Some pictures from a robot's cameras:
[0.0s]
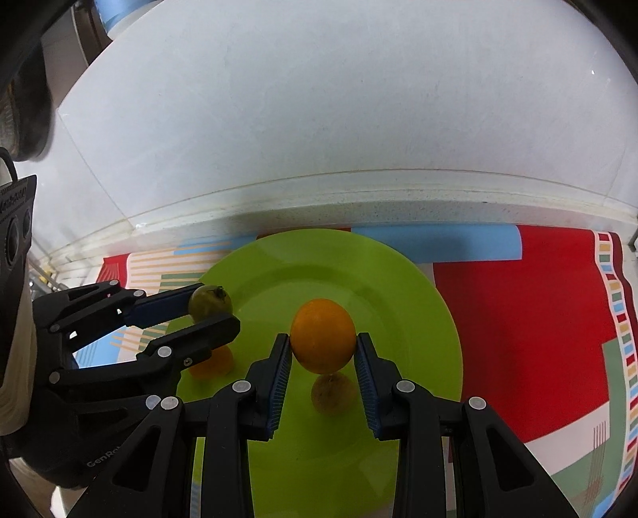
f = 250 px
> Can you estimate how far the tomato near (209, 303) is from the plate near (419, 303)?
5 inches or so.
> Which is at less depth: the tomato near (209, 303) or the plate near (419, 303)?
The tomato is closer to the camera.
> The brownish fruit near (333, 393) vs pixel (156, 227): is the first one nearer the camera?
yes
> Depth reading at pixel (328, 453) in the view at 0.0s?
I'd say 5 inches.
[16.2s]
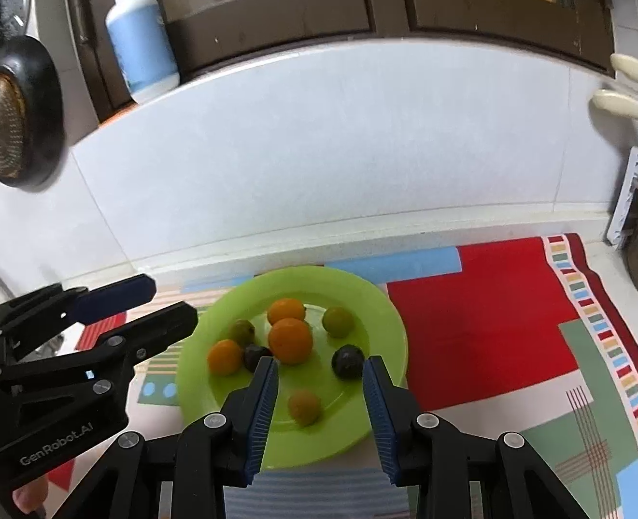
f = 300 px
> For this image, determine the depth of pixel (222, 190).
12 inches, roughly.
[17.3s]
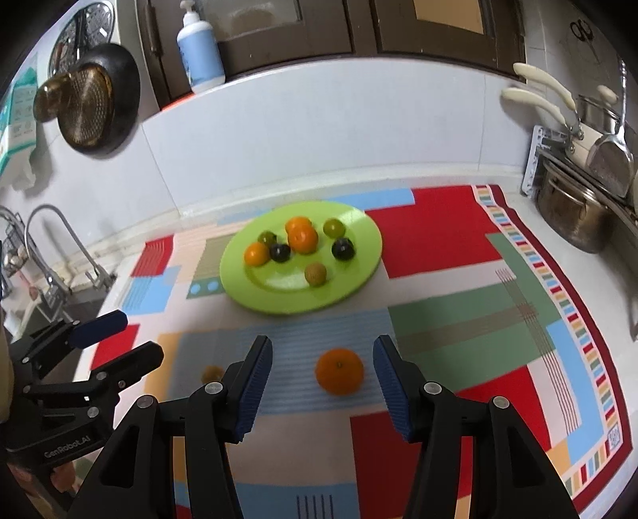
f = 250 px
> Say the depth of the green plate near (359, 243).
I'd say 12 inches.
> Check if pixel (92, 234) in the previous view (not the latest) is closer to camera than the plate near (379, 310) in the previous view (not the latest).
no
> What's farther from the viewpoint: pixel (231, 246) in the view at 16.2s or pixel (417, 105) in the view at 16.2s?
Probably pixel (231, 246) in the view at 16.2s.
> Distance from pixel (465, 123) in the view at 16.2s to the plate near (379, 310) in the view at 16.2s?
Roughly 8 inches in a straight line.
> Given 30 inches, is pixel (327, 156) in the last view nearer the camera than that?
yes
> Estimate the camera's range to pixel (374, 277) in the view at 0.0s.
Its depth is about 7 inches.
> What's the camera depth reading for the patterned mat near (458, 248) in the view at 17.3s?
12 inches, roughly.
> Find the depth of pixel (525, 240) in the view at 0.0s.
Somewhere near 6 inches.
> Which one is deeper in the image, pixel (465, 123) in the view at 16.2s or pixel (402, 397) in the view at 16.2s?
Pixel (465, 123) in the view at 16.2s is farther.
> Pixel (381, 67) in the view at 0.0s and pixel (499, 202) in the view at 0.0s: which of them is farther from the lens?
Probably pixel (499, 202) in the view at 0.0s.
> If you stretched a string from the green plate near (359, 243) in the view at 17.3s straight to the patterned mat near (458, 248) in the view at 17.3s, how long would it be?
About 6 inches, straight-line.
